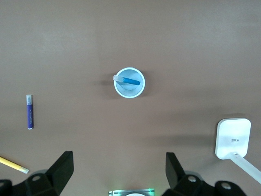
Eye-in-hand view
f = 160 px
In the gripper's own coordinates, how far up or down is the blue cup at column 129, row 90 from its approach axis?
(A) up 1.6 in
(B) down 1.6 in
(A) up 1.6 in
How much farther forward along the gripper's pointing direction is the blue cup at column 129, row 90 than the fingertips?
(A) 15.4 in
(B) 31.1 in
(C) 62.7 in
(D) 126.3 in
(A) 15.4 in
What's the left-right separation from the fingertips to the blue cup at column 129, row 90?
Right 0.3 in
